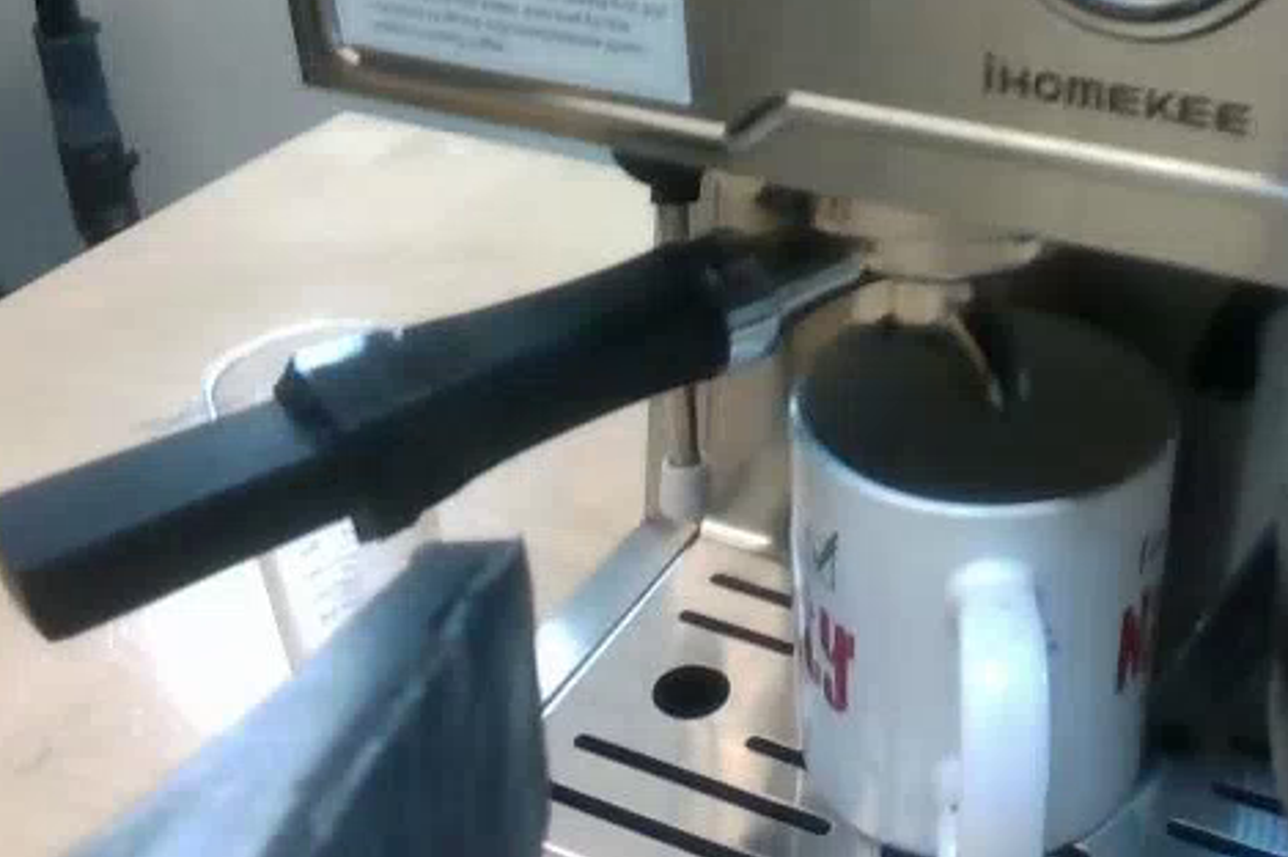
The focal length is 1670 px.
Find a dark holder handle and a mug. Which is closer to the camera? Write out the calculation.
Dark holder handle: pixel (394, 413), depth: about 26.2 cm
Mug: pixel (984, 578), depth: about 31.7 cm
Depths: 26.2 < 31.7
Answer: dark holder handle
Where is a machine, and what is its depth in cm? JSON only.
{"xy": [888, 83], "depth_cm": 25.1}
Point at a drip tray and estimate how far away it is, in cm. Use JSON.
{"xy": [641, 646], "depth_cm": 41.7}
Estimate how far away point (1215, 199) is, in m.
0.24
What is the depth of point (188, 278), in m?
0.69
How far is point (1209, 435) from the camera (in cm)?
37.7
